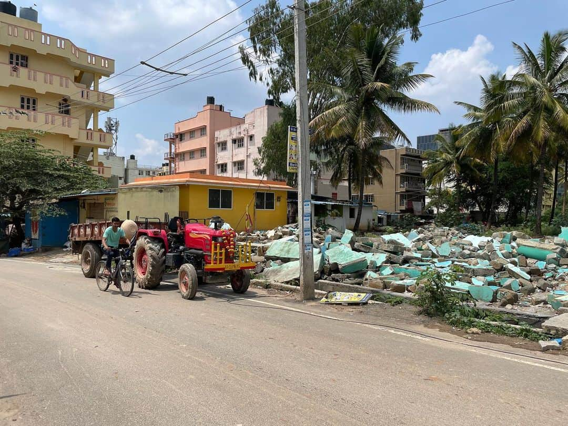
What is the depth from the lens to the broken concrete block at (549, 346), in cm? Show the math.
Edge pixels: (539, 345), (561, 345)
True span across the view: about 32.6 cm
Apparent span = 561 - 539 = 22 px
Focal length: about 420 px
Depth = focal length * true span / apparent span = 420 * 32.6 / 22 = 622.4 cm
